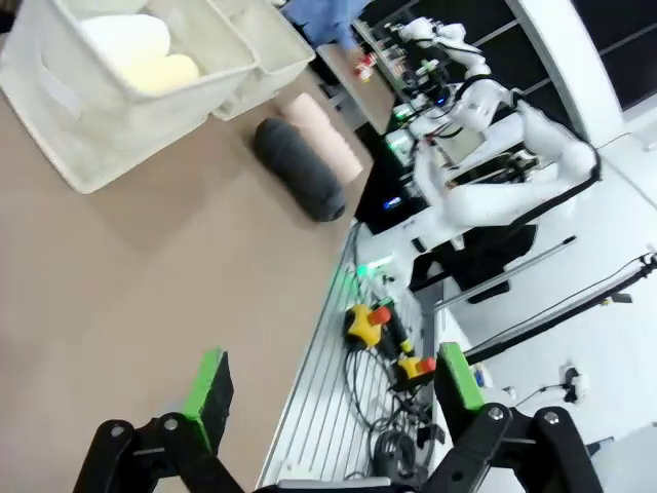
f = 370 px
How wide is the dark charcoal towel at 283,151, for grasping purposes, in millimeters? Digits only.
75
